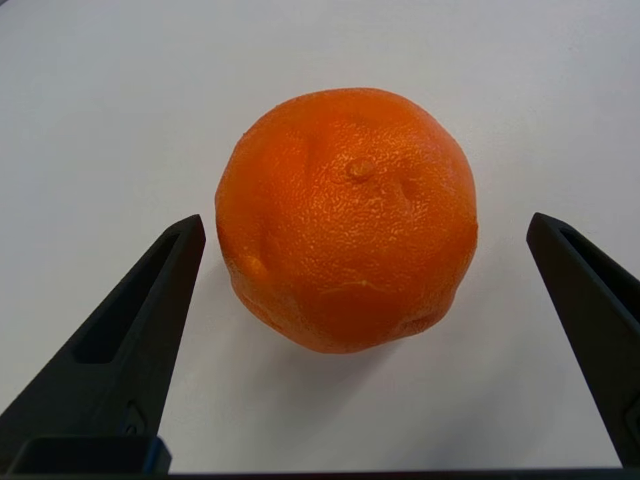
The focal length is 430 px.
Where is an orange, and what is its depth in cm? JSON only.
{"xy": [347, 219], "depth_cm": 9.5}
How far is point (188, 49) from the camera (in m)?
0.188
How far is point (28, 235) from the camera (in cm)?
16.9
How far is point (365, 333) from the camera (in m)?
0.104
